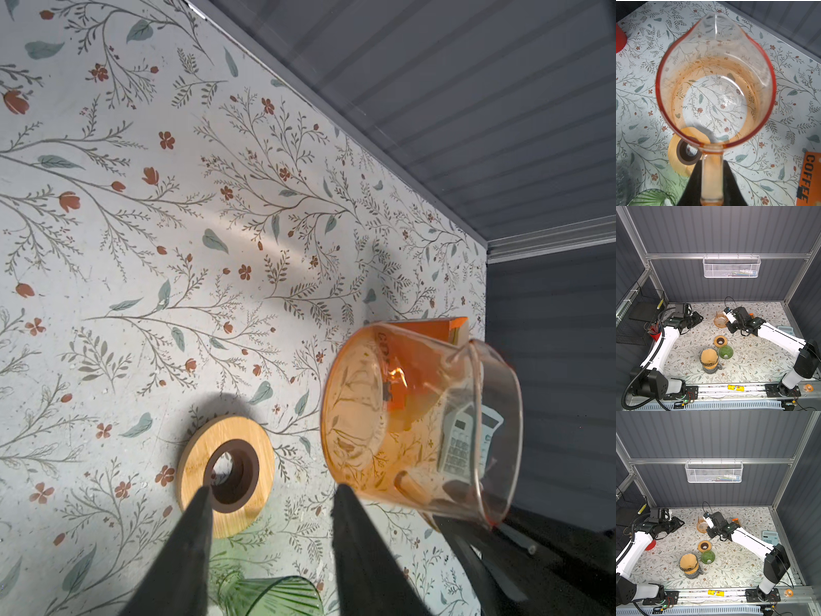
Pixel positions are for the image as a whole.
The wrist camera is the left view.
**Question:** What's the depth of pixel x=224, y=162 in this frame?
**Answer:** About 365 mm.

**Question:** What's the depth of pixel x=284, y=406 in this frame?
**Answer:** About 397 mm.

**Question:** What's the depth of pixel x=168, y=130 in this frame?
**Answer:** About 323 mm.

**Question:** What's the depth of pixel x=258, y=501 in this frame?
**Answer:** About 334 mm.

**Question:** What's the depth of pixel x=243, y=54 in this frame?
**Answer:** About 392 mm.

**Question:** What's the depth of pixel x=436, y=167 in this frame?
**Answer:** About 640 mm.

